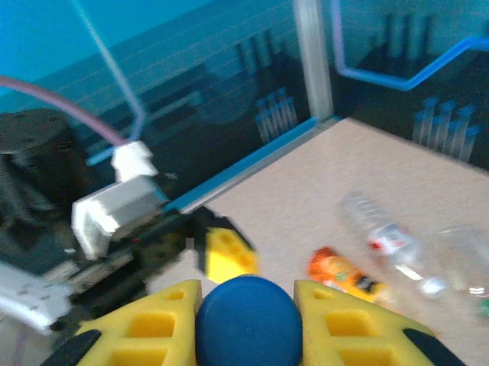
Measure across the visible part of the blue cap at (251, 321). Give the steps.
Actual span ~ 2.4 cm
Edges: (195, 321), (301, 321)
Span in pixels = 301 - 195 = 106 px
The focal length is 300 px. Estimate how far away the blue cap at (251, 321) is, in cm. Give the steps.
Distance = focal length * actual span / span in pixels = 300 * 2.4 / 106 = 6.8 cm
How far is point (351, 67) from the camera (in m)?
0.774
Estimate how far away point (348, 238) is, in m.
0.589
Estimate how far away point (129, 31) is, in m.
0.612
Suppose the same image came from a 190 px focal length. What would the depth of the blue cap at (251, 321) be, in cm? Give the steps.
Distance = focal length * actual span / span in pixels = 190 * 2.4 / 106 = 4.3 cm
